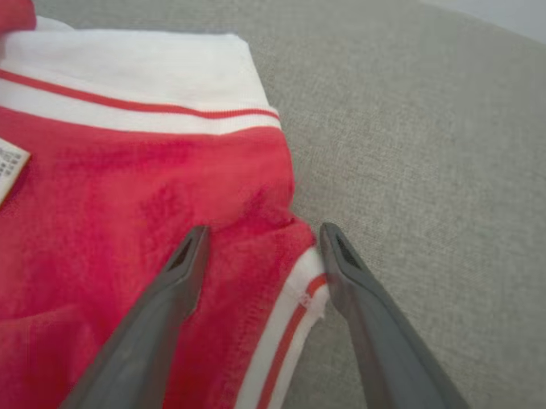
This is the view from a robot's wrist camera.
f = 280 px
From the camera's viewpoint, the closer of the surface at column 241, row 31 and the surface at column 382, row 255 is the surface at column 382, row 255.
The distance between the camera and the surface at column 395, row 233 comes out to eleven centimetres.
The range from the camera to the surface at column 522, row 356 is nine centimetres.
